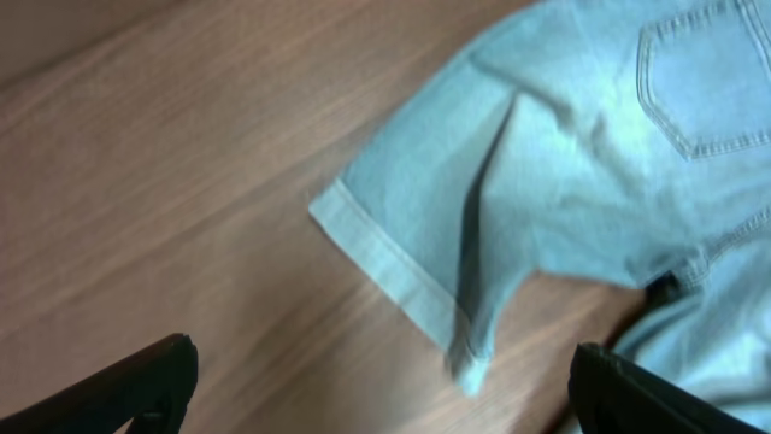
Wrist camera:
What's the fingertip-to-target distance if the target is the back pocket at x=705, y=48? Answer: 420 millimetres
